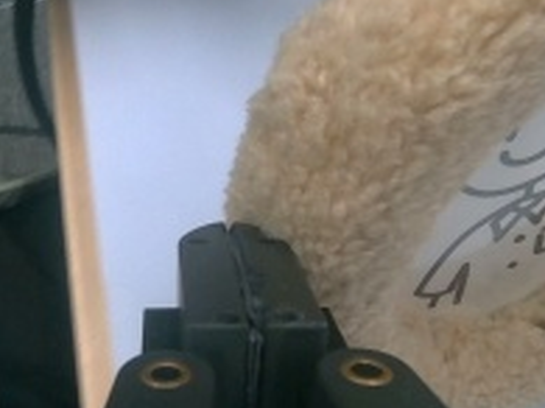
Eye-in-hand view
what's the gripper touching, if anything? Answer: it looks to be up against something fluffy and tan.
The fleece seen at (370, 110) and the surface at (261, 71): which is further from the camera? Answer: The surface at (261, 71)
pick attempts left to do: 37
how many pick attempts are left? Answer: there are 37 pick attempts left.
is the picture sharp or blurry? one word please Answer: blurry
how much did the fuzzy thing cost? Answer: i can't tell its price from a photo.
